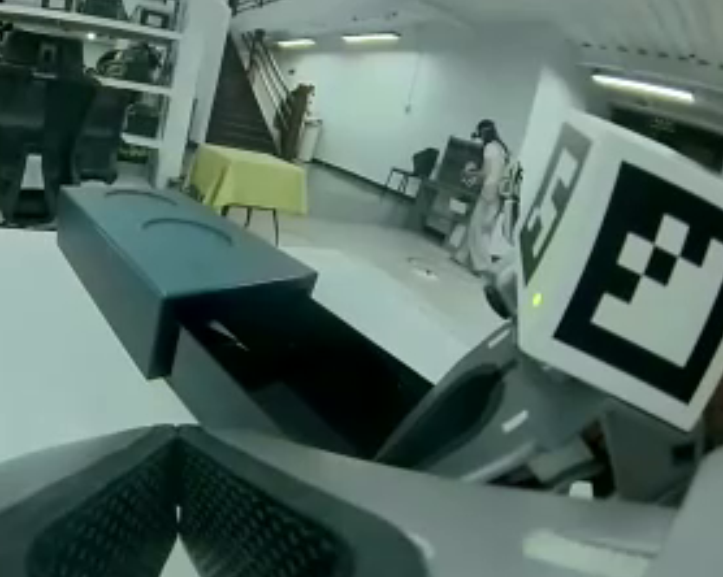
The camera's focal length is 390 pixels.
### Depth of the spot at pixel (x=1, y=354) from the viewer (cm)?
Approx. 18.8cm

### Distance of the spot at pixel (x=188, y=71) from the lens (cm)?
Approx. 272.2cm

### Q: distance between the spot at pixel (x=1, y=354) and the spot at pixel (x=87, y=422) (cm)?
Approx. 8.6cm

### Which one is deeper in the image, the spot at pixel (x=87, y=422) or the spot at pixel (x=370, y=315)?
The spot at pixel (x=370, y=315)

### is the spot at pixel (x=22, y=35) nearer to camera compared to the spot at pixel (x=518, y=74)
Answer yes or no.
Yes

